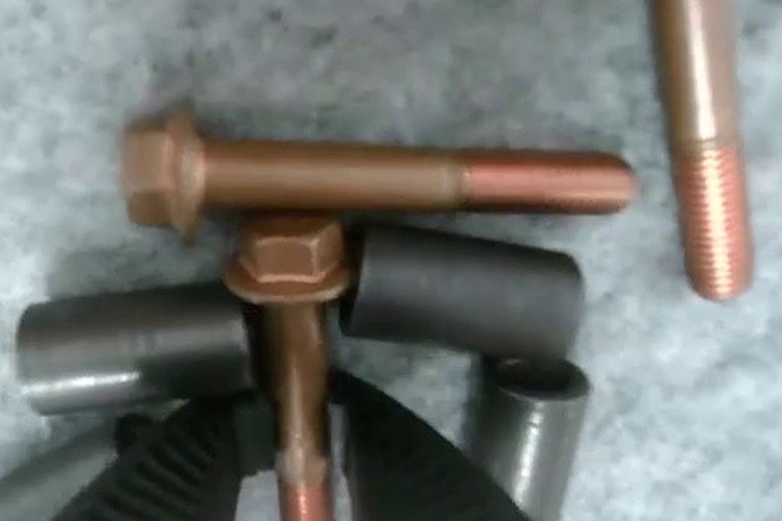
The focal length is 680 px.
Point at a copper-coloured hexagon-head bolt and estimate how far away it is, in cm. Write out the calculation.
Position in the image: (177, 172)
Opposite edges: (121, 166), (599, 214)
Size in the image = √((599 − 121)² + (214 − 166)²) = 480 px
True size ≈ 7.1 cm
Depth = focal length × true size / size in the image = 680 × 7.1 / 480 = 10.1 cm
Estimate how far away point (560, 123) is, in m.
0.11
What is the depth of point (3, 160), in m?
0.10
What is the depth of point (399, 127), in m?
0.10
